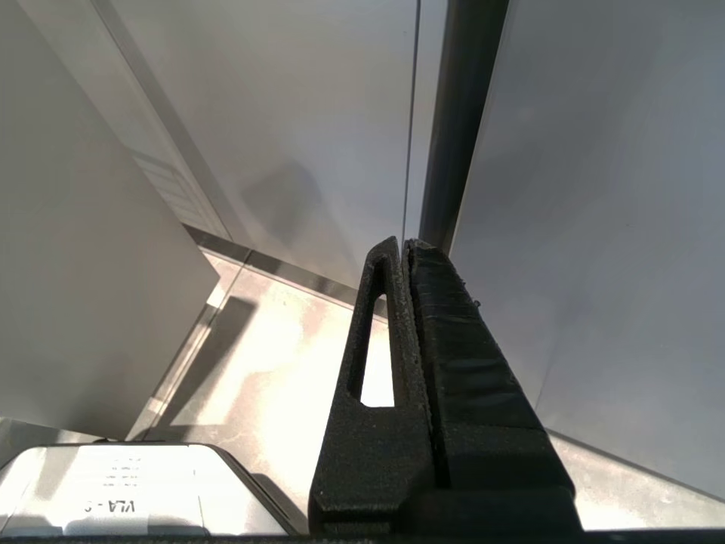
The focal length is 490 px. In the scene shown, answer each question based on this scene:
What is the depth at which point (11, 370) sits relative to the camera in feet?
1.62

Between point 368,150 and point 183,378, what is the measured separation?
602mm

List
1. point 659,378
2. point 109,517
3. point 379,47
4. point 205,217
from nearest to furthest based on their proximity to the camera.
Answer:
point 379,47, point 659,378, point 109,517, point 205,217

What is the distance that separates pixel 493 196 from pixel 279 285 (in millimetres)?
656

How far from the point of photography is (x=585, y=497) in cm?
75.2

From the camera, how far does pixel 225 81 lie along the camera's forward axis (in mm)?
458

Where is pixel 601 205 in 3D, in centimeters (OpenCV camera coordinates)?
(13.7, -3.8, 27.6)

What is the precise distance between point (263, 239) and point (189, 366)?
0.29 m

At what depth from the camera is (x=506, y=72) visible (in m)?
0.23

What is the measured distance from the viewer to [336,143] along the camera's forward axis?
0.47 m

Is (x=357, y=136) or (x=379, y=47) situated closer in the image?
(x=379, y=47)

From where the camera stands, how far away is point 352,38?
35.4 cm

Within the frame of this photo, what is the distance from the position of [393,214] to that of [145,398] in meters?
0.51

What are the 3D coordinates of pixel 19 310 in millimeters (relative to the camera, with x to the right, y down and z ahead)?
(-338, 38, 477)

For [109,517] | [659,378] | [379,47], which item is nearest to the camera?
[379,47]

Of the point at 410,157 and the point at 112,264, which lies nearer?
the point at 410,157

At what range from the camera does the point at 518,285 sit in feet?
1.27

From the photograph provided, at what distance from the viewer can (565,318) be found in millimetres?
403

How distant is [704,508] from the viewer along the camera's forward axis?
71.5 cm

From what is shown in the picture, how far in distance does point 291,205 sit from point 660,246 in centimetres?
44.1

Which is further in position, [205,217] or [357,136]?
[205,217]

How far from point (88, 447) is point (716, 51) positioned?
2.261 ft

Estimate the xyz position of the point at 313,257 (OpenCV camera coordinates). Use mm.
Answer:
(-74, -22, 745)
